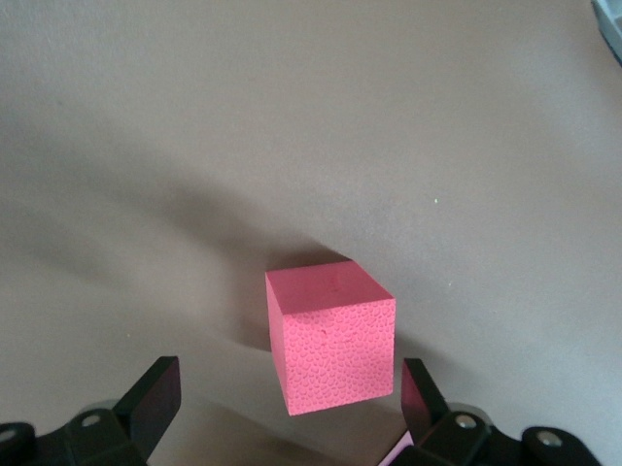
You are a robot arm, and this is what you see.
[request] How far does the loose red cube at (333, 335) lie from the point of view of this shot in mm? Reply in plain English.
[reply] Its depth is about 191 millimetres.
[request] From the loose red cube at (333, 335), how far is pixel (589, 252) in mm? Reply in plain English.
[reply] My estimate is 249 millimetres.
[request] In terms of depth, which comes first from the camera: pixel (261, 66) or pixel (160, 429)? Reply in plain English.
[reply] It looks like pixel (160, 429) is nearer.
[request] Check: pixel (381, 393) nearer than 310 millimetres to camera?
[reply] Yep
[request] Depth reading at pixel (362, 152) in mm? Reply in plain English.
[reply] Depth: 234 millimetres.
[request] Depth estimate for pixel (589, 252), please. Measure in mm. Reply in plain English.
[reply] Depth: 307 millimetres.
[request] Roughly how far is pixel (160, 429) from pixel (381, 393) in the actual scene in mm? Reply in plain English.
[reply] approx 122 millimetres
